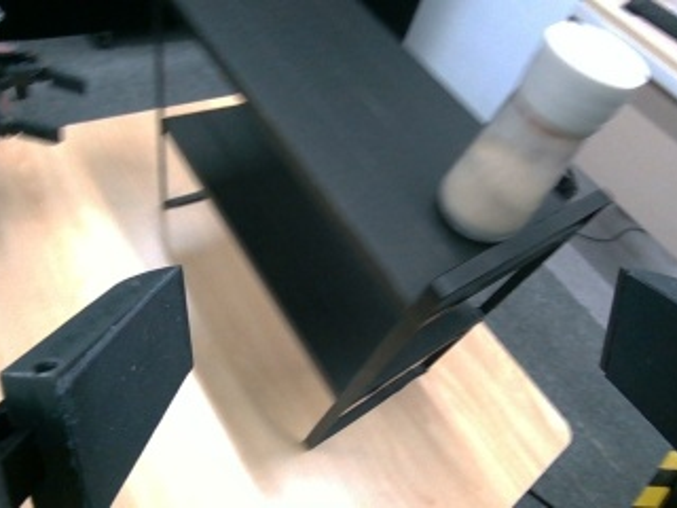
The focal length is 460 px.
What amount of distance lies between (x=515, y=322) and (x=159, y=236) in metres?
1.415

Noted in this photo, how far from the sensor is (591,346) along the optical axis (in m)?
1.740

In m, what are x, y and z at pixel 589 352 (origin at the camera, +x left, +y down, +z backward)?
(-0.960, 0.377, -1.717)

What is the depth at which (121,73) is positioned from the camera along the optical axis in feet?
5.878

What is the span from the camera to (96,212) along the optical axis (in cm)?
67.4

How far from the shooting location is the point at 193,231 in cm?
70.7

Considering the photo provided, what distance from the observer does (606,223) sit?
7.333 ft

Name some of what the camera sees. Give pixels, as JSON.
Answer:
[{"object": "jar", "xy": [540, 144]}]

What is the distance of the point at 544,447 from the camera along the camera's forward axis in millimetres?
668

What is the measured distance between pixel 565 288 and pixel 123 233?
1767 mm

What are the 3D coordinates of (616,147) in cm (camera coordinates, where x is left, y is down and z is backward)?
(-104.5, -40.1, -168.1)

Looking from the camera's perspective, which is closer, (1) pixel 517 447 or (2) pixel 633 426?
(1) pixel 517 447

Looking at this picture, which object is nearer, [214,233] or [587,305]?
[214,233]

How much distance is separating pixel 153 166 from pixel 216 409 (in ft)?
1.338

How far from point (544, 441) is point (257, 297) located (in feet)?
1.575

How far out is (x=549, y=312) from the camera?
5.853 feet

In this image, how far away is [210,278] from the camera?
673 mm

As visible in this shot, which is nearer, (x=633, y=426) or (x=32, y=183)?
(x=32, y=183)
